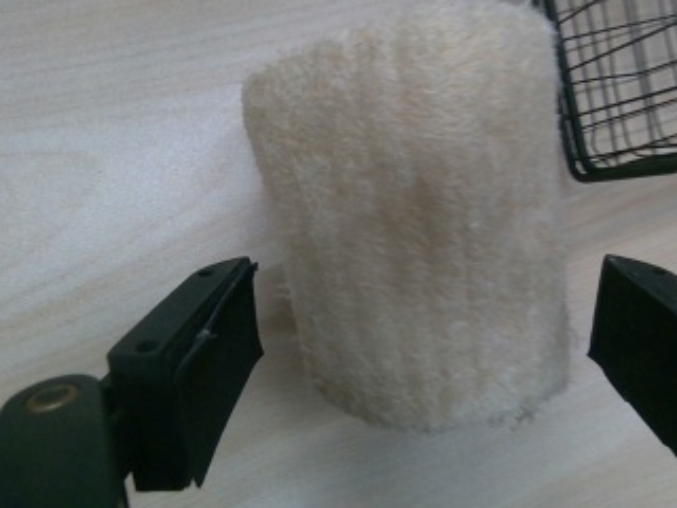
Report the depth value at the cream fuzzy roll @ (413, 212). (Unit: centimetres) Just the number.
7.7
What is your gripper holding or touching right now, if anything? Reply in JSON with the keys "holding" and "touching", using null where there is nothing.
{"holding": null, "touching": null}
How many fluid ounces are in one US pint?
16 fluid ounces
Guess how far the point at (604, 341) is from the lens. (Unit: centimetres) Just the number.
8.8
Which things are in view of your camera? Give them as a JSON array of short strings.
["fuzzy cream-coloured item", "black wire basket", "black gripper fingers", "pale wood-grain surface"]
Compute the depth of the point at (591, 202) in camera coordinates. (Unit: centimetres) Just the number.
14.6
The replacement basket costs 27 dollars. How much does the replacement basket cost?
27 dollars
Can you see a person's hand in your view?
No, there isn't one.
